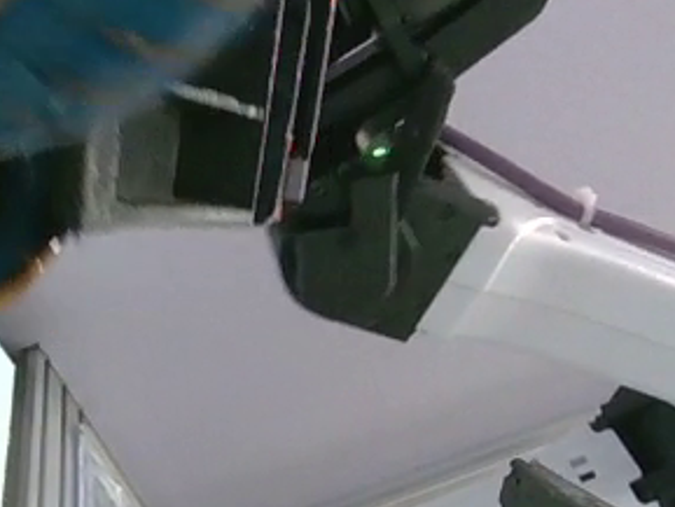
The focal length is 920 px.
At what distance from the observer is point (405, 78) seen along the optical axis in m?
0.297

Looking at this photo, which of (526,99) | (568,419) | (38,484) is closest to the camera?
(38,484)

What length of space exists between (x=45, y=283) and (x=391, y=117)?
0.454 m

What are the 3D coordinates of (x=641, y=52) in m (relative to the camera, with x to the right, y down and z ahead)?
(0.216, -0.141, 0.703)

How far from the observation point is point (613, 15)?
2.243ft

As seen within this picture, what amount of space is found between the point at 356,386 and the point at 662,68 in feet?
1.129

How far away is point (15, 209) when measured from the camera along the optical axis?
118 millimetres

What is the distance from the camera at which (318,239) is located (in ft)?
0.962

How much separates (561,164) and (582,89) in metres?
0.058

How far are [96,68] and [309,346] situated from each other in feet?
2.273

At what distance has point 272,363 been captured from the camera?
0.770 meters

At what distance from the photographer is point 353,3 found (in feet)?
0.917

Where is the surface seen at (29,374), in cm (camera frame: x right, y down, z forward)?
(-23.5, 9.2, 67.2)

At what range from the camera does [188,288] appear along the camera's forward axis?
0.711 m

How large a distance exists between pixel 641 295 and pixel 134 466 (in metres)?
0.547

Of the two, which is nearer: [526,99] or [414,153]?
[414,153]

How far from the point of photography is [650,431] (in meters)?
0.457

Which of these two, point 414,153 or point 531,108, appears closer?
point 414,153

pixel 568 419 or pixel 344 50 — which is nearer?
pixel 344 50

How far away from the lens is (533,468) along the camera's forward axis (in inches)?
5.40

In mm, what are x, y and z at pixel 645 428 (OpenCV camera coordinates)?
(151, 87, 459)

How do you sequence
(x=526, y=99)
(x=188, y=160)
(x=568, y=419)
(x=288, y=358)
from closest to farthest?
(x=188, y=160) → (x=526, y=99) → (x=288, y=358) → (x=568, y=419)

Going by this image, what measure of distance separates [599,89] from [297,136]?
54.2 cm
